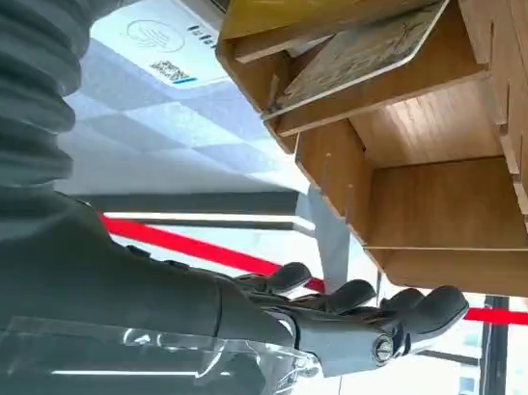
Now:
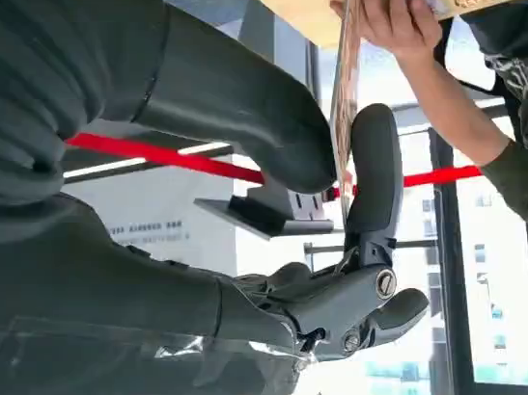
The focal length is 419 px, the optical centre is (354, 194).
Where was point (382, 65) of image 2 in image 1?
hidden
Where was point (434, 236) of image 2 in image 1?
[476, 358]
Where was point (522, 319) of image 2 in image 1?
out of view
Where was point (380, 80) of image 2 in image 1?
hidden
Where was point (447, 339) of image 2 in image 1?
out of view
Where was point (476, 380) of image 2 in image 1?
out of view
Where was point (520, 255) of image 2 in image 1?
out of view
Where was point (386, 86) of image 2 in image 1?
hidden
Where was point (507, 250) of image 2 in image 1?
out of view
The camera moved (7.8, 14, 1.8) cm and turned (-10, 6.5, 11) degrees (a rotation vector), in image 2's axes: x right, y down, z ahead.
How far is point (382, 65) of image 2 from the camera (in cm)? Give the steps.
Match in image 1: hidden, so can't triangulate
Depth ≈ 258.5 cm
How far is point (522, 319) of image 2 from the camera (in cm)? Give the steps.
Match in image 1: out of view, so can't triangulate
Depth ≈ 298.4 cm
